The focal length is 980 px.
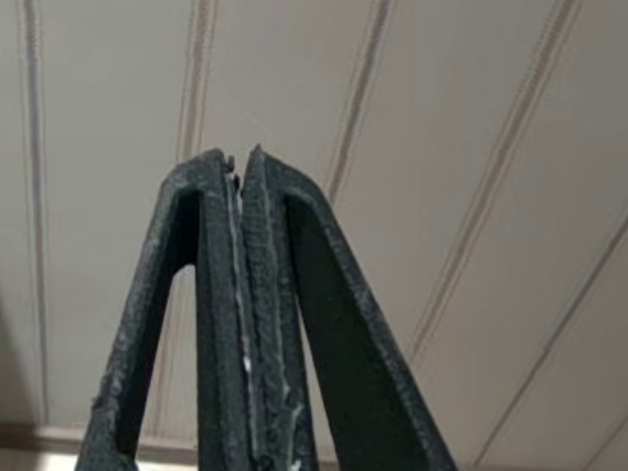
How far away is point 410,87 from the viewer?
0.717 m

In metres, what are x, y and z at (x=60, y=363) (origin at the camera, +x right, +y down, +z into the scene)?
(-0.268, 0.134, 0.996)

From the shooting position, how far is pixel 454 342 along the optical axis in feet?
3.123

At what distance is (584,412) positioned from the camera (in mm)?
1040

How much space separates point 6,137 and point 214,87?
0.575 feet

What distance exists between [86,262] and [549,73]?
425mm

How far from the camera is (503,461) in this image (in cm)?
112.1

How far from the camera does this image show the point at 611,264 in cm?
86.4

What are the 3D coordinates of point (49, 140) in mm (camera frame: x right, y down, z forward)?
(-211, -75, 753)

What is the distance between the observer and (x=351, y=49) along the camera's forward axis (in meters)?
0.688

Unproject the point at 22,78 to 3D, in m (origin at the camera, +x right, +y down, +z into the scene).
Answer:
(-0.219, -0.117, 0.703)

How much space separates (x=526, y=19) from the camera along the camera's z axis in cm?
67.2

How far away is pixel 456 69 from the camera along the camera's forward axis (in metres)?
0.705

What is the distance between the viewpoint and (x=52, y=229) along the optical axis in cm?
83.6
